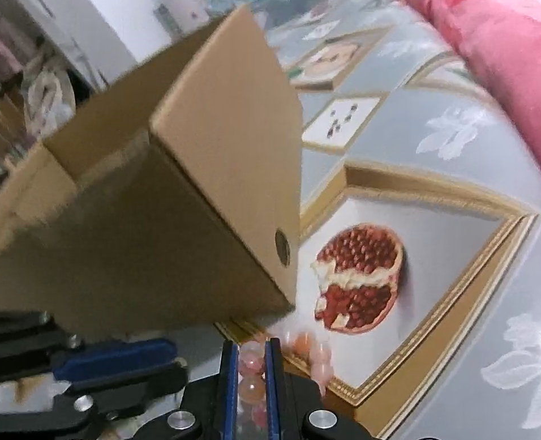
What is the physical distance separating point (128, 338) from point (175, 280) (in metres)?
0.09

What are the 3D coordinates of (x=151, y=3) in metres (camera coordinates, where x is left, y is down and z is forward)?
(0.743, -1.446, 1.855)

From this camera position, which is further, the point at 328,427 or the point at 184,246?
the point at 184,246

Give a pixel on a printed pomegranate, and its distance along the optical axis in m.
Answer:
(360,281), 0.155 m

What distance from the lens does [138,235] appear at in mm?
131

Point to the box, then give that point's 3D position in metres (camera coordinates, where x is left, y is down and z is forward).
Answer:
[155,235], at (0.045, 0.006, 0.130)

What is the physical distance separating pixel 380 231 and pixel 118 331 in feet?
0.57

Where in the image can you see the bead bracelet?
(249,385)

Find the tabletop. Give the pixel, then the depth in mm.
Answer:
(473, 326), 107 mm

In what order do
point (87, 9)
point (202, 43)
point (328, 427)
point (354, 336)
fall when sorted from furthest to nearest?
1. point (87, 9)
2. point (202, 43)
3. point (354, 336)
4. point (328, 427)

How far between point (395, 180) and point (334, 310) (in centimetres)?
7.8

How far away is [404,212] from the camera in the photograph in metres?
0.16

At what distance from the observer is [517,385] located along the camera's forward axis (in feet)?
0.28

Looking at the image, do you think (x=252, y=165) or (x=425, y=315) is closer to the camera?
(x=425, y=315)

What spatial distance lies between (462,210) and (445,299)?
0.143 feet

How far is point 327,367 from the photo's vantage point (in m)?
0.13

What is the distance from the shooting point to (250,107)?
0.18m

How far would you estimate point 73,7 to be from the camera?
143.7cm

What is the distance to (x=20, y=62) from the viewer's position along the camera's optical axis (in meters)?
1.85

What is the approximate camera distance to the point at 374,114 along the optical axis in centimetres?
23.2

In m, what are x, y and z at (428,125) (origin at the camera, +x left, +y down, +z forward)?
(-0.094, -0.058, 0.188)
